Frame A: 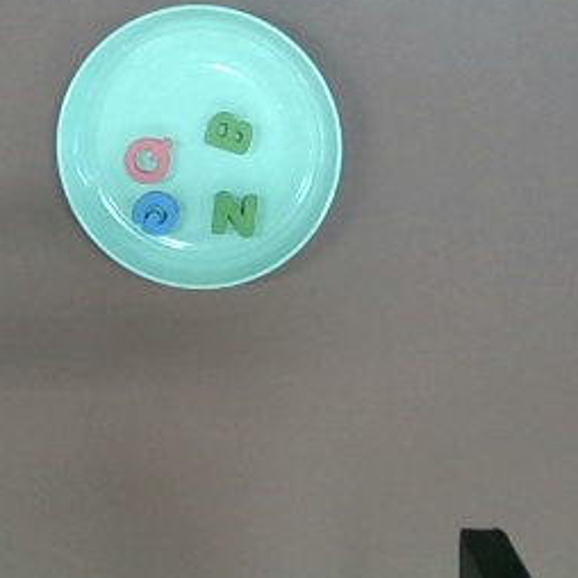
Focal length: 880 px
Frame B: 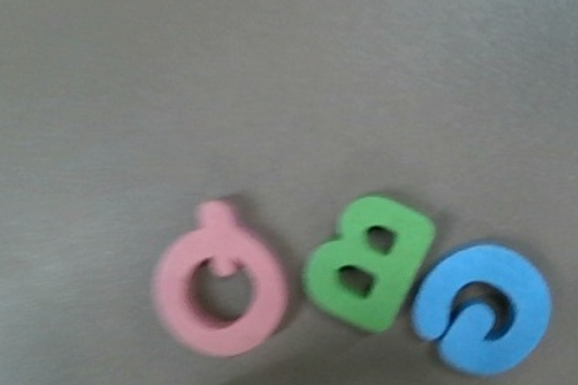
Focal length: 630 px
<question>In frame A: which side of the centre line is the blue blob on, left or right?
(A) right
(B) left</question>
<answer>B</answer>
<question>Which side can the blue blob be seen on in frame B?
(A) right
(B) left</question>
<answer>A</answer>
